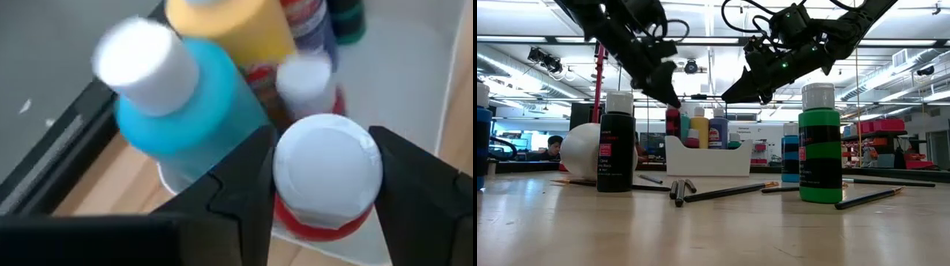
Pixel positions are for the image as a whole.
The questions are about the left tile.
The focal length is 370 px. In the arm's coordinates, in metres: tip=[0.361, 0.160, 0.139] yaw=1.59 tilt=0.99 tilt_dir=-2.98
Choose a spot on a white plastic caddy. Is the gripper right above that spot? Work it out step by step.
White plastic caddy: pixel (425, 66)
Where the gripper would land: (323, 146)
Error right in the picture ≈ 0.062 m
Error up in the picture ≈ 0.121 m
Picture right, in the arm's axes = (cos(yaw), sin(yaw)) = (cos(1.59), sin(1.59)) = (-0.019, 1.000)
Picture up, in the arm's axes = (-sin(yaw), cos(yaw)) = (-1.000, -0.019)
Move = error right * picture right + error up * picture up = 0.062 * (-0.019, 1.000) + 0.121 * (-1.000, -0.019) = (-0.122, 0.060) m
Goal = tip + move = (0.361, 0.160) + (-0.122, 0.060) = (0.239, 0.220) m
Distance to move = sqrt((-0.122)^2 + 0.060^2) = 0.136 m
Lined up (within 0.02 m)? 0.136 >= 0.02, so no
